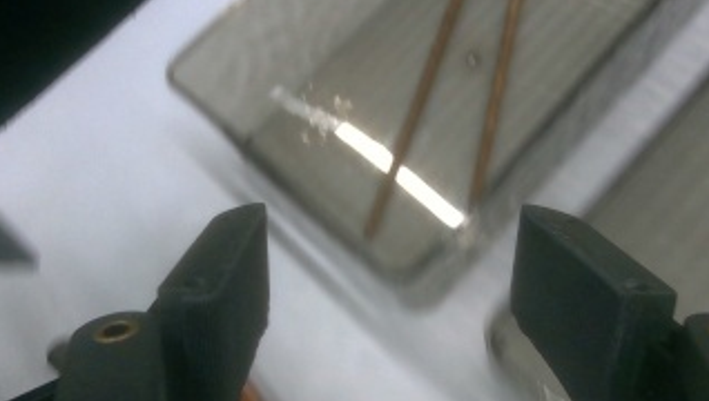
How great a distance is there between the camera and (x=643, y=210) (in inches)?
8.85

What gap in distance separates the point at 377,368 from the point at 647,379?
0.17 m

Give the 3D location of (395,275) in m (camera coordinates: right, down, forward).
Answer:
(0.014, 0.025, 0.164)

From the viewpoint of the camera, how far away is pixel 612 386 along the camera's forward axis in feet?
0.24

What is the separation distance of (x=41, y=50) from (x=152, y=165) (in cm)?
95.8

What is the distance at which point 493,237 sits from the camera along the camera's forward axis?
0.781ft

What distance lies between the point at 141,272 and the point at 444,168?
7.09 inches

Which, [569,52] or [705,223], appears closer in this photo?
[705,223]

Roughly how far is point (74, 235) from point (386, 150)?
0.20 metres

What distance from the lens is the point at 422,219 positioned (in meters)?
0.25

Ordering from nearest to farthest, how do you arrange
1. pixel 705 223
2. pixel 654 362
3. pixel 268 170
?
pixel 654 362 < pixel 268 170 < pixel 705 223

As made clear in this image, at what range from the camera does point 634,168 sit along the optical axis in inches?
9.17

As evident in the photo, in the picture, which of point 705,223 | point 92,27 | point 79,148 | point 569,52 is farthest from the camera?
point 92,27

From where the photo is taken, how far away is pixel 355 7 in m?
0.29

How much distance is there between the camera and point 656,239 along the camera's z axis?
8.62 inches

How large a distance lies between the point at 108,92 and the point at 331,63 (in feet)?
0.54

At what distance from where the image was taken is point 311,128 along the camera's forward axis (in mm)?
284

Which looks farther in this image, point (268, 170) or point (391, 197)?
point (391, 197)

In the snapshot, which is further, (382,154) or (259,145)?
(259,145)

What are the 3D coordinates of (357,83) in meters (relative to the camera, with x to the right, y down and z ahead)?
(0.002, -0.069, 0.288)

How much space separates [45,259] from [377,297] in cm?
20.9

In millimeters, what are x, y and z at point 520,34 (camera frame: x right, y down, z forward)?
(94, -94, 275)

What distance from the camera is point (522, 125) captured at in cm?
25.4
